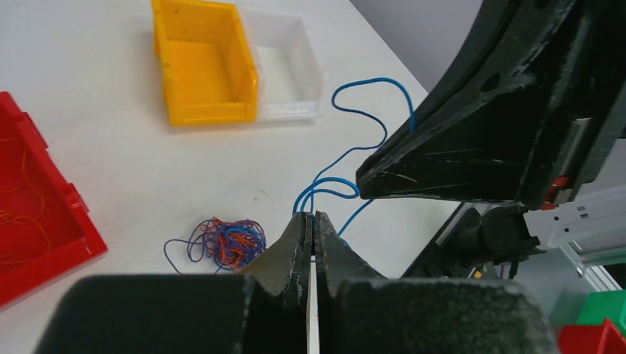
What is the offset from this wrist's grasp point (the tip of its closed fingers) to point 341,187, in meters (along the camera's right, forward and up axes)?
(0.046, 0.383, 0.006)

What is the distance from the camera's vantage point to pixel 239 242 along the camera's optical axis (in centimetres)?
39.5

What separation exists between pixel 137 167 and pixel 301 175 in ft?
0.75

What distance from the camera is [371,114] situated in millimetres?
625

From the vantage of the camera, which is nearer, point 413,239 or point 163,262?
point 163,262

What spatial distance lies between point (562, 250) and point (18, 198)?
961mm

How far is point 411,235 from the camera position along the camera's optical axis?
55.2 centimetres

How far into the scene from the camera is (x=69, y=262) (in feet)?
1.03

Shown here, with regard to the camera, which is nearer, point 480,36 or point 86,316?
point 86,316

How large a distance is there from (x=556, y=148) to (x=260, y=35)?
52.5 cm

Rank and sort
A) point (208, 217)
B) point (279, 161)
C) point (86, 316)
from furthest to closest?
point (279, 161) > point (208, 217) > point (86, 316)

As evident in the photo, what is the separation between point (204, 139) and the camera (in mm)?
464

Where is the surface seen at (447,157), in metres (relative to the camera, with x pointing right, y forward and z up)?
(0.065, 0.155, 0.011)

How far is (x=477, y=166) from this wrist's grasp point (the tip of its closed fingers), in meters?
0.09

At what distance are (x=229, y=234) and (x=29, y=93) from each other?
1.005 ft

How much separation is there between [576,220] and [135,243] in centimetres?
56.8

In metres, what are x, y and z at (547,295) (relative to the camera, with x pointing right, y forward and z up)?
(0.467, 0.625, -0.230)

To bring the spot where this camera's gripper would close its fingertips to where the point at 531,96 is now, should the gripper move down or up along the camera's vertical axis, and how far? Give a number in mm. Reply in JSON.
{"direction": "up", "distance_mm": 54}

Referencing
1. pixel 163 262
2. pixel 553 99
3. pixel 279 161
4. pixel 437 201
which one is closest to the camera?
pixel 553 99

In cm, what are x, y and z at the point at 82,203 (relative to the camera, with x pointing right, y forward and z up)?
(-22.5, 30.6, -2.2)

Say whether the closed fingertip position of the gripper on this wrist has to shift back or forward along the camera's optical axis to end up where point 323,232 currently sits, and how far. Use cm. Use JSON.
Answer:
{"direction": "back", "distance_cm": 3.9}

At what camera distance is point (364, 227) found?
1.698 feet

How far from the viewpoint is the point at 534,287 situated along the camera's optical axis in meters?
0.61

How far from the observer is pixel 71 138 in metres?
0.39

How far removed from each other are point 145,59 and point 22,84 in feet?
0.49

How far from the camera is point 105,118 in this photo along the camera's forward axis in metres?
0.42

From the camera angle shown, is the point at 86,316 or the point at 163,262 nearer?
the point at 86,316
